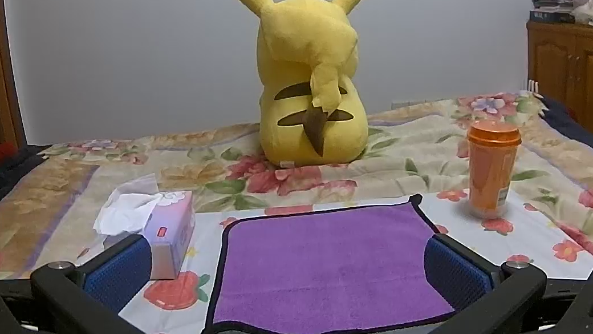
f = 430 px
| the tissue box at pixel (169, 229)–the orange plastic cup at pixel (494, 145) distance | 45.0cm. |
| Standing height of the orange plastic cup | 14.1cm. |
